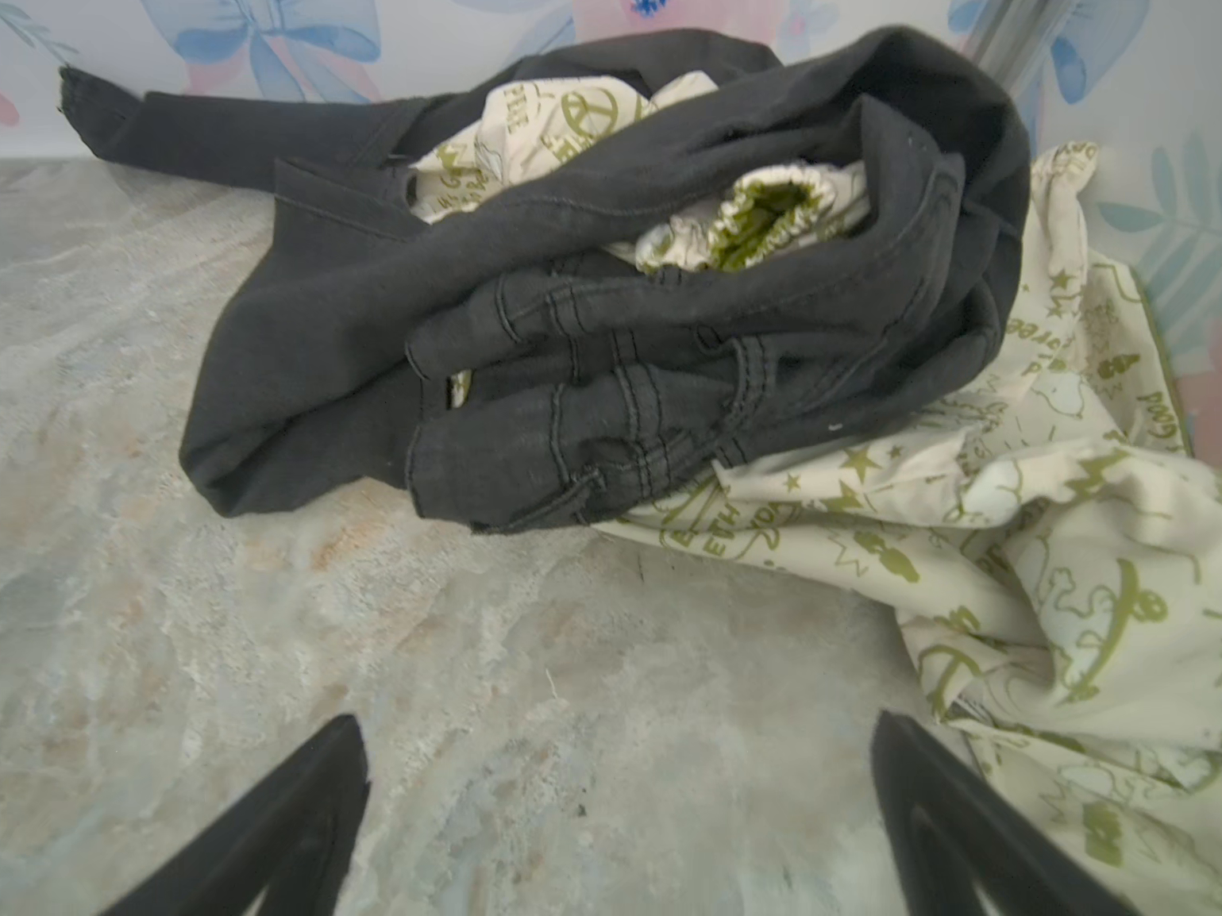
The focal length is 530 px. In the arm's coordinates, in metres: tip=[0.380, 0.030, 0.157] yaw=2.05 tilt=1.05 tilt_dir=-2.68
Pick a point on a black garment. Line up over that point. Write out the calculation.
Black garment: pixel (637, 375)
Going straight down, the gripper lands at: (604, 784)
Error right in the picture ~ 0.009 m
Error up in the picture ~ 0.109 m
Picture right, in the arm's axes = (cos(yaw), sin(yaw)) = (cos(2.05), sin(2.05)) = (-0.461, 0.887)
Picture up, in the arm's axes = (-sin(yaw), cos(yaw)) = (-0.887, -0.461)
Move = error right * picture right + error up * picture up = 0.009 * (-0.461, 0.887) + 0.109 * (-0.887, -0.461) = (-0.101, -0.042) m
Target = tip + move = (0.380, 0.030) + (-0.101, -0.042) = (0.279, -0.012) m
Length of the move = sqrt((-0.101)**2 + (-0.042)**2) = 0.109 m
Lined up to begin with (within 0.02 m)? 0.109 >= 0.02, so no
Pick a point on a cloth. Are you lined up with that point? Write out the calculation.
Cloth: pixel (1114, 593)
Going straight down, the gripper lands at: (604, 784)
Error right in the picture ~ 0.148 m
Error up in the picture ~ 0.039 m
Picture right, in the arm's axes = (cos(yaw), sin(yaw)) = (cos(2.05), sin(2.05)) = (-0.461, 0.887)
Picture up, in the arm's axes = (-sin(yaw), cos(yaw)) = (-0.887, -0.461)
Move = error right * picture right + error up * picture up = 0.148 * (-0.461, 0.887) + 0.039 * (-0.887, -0.461) = (-0.103, 0.113) m
Target = tip + move = (0.380, 0.030) + (-0.103, 0.113) = (0.277, 0.143) m
Length of the move = sqrt((-0.103)**2 + 0.113**2) = 0.153 m
Lined up (within 0.02 m)? 0.153 >= 0.02, so no
